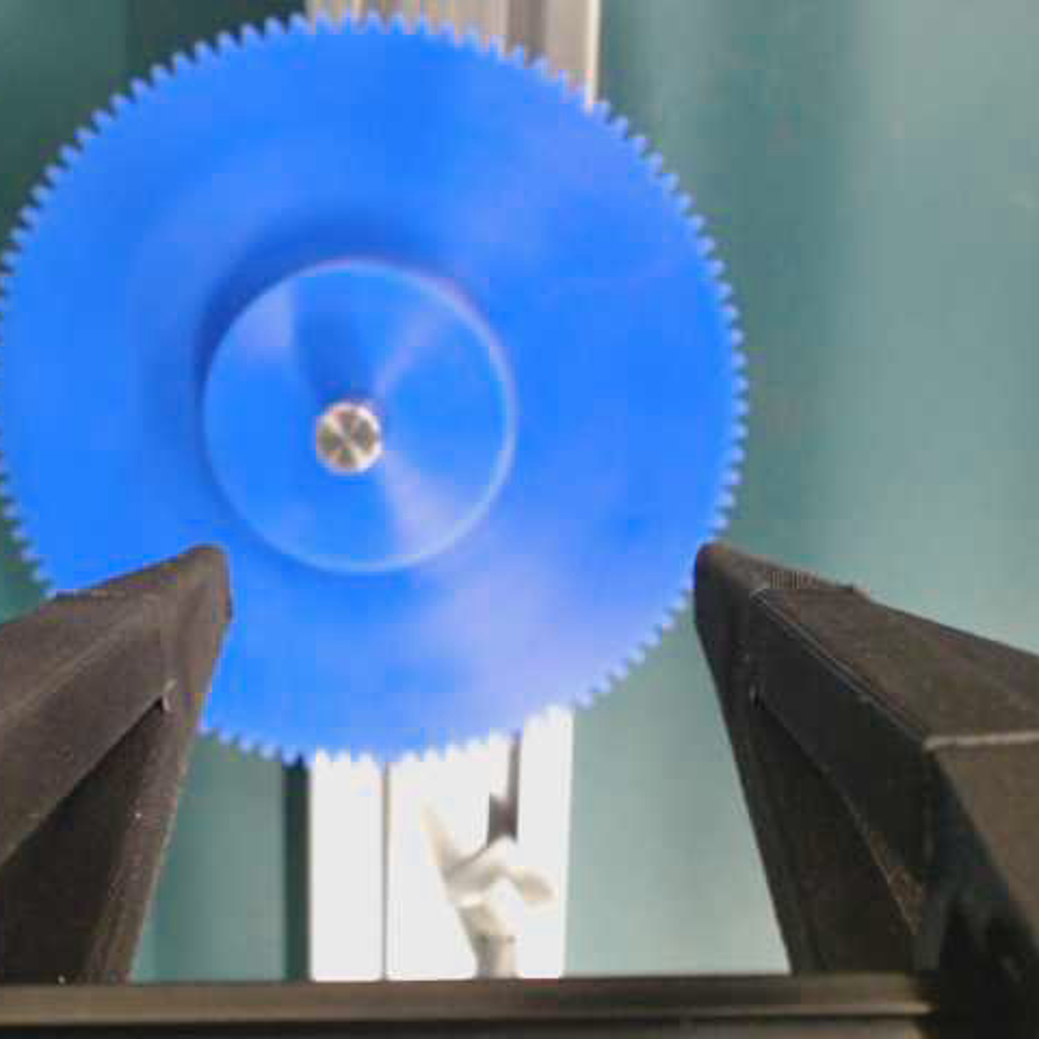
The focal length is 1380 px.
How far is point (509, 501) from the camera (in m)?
0.283
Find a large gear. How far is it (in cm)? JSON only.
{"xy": [362, 390], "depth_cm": 27.0}
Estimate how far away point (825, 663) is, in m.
0.116
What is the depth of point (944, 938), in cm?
9.4
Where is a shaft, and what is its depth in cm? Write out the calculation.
Position in the image: (345, 436)
Edges: (349, 401), (349, 472)
Size in pixels = 472 − 401 = 71 px
Actual size ≈ 1.3 cm
Depth = focal length × actual size ÷ size in pixels = 1380 × 1.3 ÷ 71 = 25.3 cm
